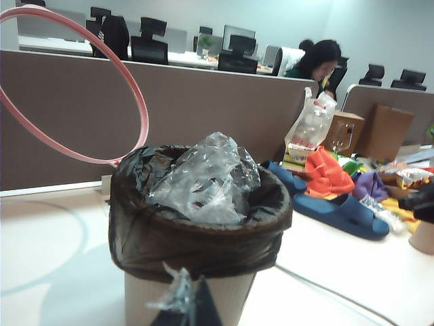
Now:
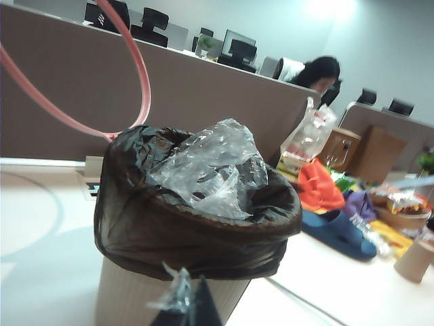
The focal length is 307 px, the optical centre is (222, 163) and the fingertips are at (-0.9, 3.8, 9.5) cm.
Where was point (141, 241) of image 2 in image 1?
[149, 253]
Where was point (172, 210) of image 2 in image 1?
[170, 224]
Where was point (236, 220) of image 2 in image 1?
[227, 225]
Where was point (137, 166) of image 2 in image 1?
[138, 189]
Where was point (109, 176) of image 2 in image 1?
[116, 200]
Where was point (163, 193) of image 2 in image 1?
[161, 210]
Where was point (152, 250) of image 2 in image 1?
[159, 260]
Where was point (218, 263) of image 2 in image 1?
[217, 263]
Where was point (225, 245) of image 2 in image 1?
[220, 248]
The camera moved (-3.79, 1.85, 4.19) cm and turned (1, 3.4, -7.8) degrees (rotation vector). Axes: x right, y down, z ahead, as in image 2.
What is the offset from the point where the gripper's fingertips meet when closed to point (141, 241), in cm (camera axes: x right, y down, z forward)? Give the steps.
Match in image 1: (149, 253)
Lens distortion: small
Corrected for the turn = (149, 253) rotated by (-1, -3.4, 7.8) degrees = (117, 248)
Shift in x = 117 - 141 = -24 px
Pixels from centre = 117 - 222 = -105 px
Depth = (focal length * move right - pixels from centre * move ahead) / shift = (307 * (-3.79) - (-105) * 4.19) / (-24) = (-1163.53 - (-439.95)) / (-24) = -723.58 / (-24) = 30.1 cm
Right of the camera = (x - centre x) * depth / focal length = (141 - 222) * 30.1 / 307 = -7.9 cm
Down from the camera = (y - centre y) * depth / focal length = (241 - 163) * 30.1 / 307 = 7.6 cm
Offset = (right, down, depth) - fingertips = (-7.9, 7.6, 30.1) - (-0.9, 3.8, 9.5) = (-7.0, 3.8, 20.6) cm
If I closed now, would that point be between the fingertips? no
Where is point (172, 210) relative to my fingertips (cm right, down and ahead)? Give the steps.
Match in image 1: (170, 224)
Lens distortion: small
Corrected for the turn = (170, 224) rotated by (-1, -3.4, 7.8) degrees = (143, 221)
Shift in x = 143 - 172 = -29 px
Pixels from centre = 143 - 222 = -79 px
Depth = (focal length * move right - pixels from centre * move ahead) / shift = (307 * (-3.79) - (-79) * 4.19) / (-29) = (-1163.53 - (-331.01)) / (-29) = -832.52 / (-29) = 28.7 cm
Right of the camera = (x - centre x) * depth / focal length = (172 - 222) * 28.7 / 307 = -4.7 cm
Down from the camera = (y - centre y) * depth / focal length = (210 - 163) * 28.7 / 307 = 4.4 cm
Offset = (right, down, depth) - fingertips = (-4.7, 4.4, 28.7) - (-0.9, 3.8, 9.5) = (-3.8, 0.6, 19.2) cm
If I closed now, would that point be between the fingertips? no
